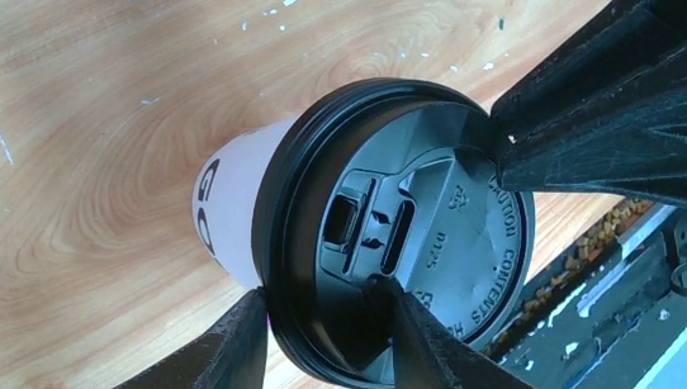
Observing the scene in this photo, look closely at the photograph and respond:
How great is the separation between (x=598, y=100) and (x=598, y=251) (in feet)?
1.052

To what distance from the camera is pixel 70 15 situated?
205 millimetres

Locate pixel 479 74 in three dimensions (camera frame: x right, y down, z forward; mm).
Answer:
(76, -67, 315)

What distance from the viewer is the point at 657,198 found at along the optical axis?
14.0cm

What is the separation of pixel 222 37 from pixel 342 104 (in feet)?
0.384

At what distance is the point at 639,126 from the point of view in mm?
121

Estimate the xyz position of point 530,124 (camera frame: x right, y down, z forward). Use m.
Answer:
(0.051, -0.019, 0.154)

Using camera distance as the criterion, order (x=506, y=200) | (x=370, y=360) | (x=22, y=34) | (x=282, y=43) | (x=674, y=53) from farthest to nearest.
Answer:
(x=282, y=43), (x=22, y=34), (x=506, y=200), (x=370, y=360), (x=674, y=53)

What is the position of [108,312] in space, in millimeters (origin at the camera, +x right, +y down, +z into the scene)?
(-96, 48, 219)

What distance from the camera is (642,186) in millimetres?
140

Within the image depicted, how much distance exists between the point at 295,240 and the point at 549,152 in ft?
0.210

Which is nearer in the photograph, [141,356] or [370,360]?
[370,360]

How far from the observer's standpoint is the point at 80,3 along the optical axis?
207 millimetres

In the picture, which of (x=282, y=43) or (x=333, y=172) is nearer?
(x=333, y=172)

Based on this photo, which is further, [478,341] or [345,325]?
[478,341]

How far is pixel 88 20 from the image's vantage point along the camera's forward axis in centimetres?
20.8

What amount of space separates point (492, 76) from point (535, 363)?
193 millimetres

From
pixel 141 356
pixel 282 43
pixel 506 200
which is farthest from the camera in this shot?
pixel 282 43

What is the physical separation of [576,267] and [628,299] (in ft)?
0.197

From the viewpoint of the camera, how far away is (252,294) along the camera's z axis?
133mm

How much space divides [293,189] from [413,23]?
0.603 ft

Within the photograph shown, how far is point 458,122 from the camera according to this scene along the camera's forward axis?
14.5 cm

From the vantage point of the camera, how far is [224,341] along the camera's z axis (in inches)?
4.00
